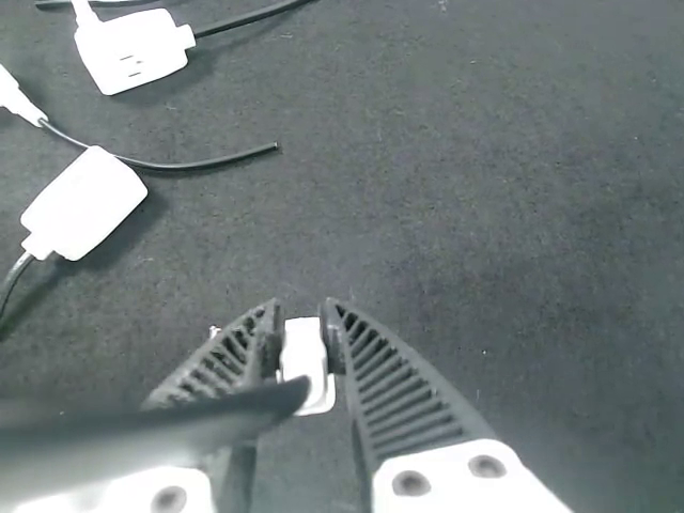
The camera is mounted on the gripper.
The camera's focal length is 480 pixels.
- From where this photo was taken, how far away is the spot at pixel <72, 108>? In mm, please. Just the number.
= 261
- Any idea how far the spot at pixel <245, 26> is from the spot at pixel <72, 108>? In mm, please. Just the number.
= 104
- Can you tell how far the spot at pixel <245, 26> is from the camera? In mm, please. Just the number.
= 275
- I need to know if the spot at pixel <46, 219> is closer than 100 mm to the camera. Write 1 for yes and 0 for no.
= 0
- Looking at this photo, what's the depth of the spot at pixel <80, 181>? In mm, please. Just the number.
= 220
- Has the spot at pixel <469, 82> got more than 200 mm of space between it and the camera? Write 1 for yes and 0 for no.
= 1
